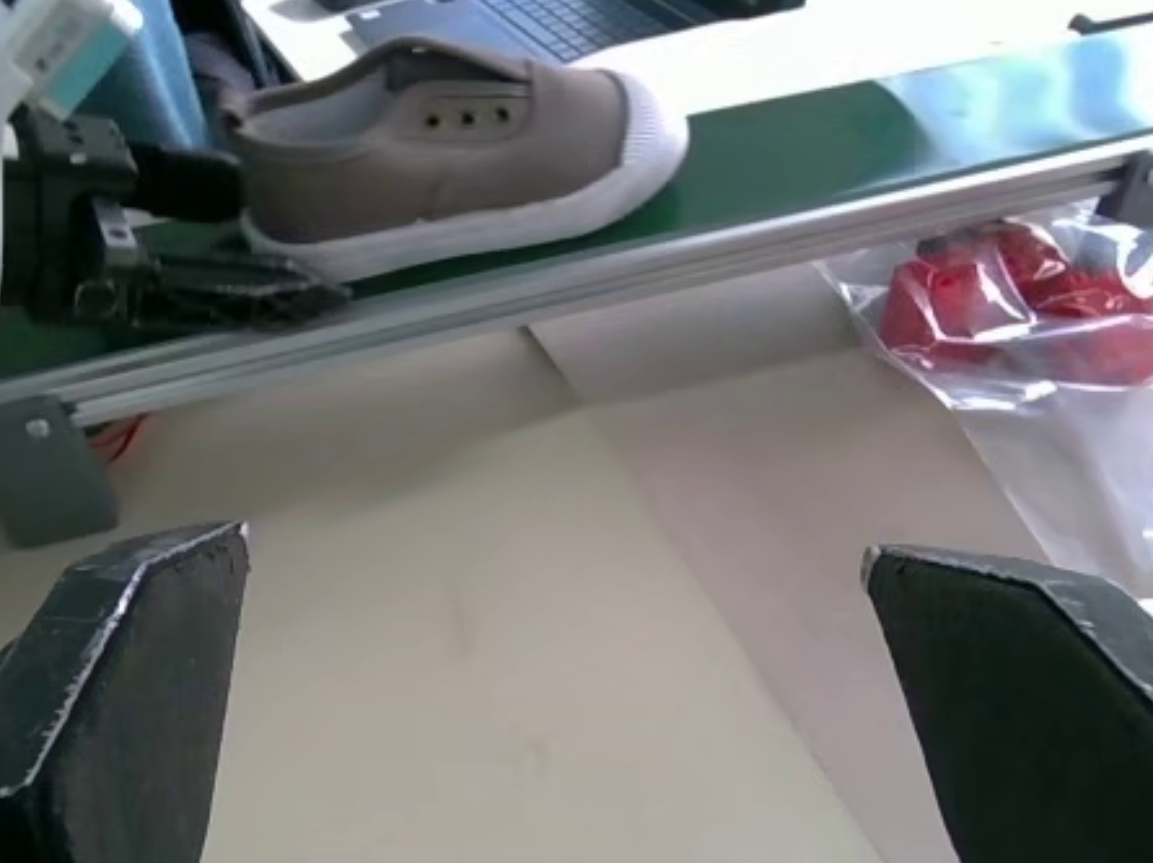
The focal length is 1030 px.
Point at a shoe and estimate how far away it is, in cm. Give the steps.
Position in the image: (433, 151)
Edge pixels: (245, 186), (662, 103)
Span in pixels = sqrt((662 - 245)^2 + (186 - 103)^2) = 425 px
Physical span: about 14.2 cm
Distance = focal length * physical span / span in pixels = 1030 * 14.2 / 425 = 34.4 cm
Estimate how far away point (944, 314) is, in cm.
38.3
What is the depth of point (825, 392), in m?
0.40
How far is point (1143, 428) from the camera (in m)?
0.35
